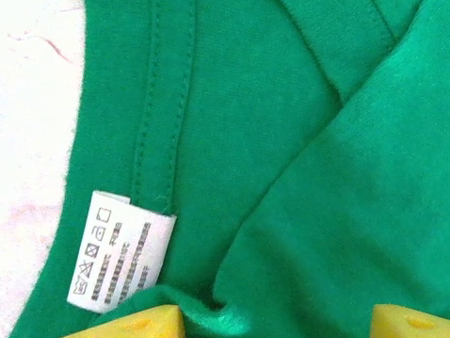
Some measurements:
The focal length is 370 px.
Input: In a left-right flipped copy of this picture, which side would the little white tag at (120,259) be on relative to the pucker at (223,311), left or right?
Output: right
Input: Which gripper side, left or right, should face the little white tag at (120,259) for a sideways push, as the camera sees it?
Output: left
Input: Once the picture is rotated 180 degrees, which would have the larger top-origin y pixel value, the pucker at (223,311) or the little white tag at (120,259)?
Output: the little white tag
